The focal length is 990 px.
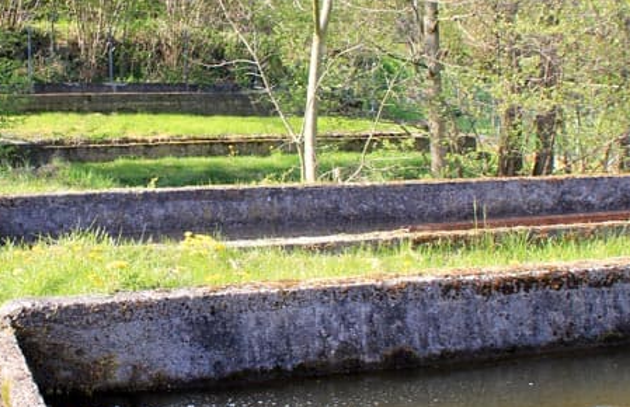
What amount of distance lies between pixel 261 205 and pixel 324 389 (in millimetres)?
4475

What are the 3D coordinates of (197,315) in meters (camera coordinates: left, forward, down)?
(0.68, 5.69, 0.64)

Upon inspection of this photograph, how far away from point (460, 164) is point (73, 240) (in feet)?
35.6

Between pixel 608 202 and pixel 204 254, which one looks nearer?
pixel 204 254

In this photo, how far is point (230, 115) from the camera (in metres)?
27.3

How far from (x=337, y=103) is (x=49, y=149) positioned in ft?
19.0

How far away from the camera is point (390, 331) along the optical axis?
20.7ft

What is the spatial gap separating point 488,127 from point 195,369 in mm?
12458

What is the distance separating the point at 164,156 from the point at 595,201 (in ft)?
34.8

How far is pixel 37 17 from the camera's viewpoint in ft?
96.5

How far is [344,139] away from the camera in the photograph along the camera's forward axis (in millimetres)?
22962

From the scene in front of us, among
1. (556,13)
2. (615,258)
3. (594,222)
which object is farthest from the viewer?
(556,13)

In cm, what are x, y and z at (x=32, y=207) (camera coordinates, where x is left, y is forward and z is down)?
(269, 926, 4)

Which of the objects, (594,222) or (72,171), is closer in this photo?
(594,222)

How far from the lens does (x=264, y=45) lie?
70.8 ft

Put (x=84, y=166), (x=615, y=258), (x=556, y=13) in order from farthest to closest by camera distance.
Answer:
(x=84, y=166)
(x=556, y=13)
(x=615, y=258)

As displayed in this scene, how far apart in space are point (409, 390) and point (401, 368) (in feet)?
1.22

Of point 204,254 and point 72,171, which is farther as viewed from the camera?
point 72,171

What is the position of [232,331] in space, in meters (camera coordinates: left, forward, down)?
(0.49, 5.83, 0.75)

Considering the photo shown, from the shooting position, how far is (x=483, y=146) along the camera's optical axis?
700 inches

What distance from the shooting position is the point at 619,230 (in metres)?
9.75

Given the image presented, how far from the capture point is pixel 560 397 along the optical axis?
6.02m

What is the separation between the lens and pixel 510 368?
6520mm
